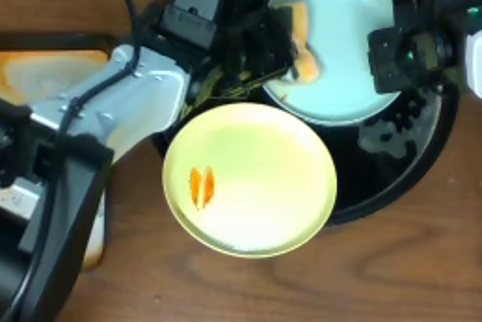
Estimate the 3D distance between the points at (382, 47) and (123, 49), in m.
0.311
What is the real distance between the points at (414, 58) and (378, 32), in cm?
5.8
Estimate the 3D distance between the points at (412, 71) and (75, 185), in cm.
45.4
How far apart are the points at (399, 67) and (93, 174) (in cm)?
46.1
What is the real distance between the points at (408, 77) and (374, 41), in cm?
5.0
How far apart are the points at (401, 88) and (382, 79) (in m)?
0.022
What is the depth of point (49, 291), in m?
0.509
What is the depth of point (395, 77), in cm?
86.8
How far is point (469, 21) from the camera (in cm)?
68.6
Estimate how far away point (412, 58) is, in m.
0.829
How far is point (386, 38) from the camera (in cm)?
86.7
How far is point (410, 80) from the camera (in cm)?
87.1
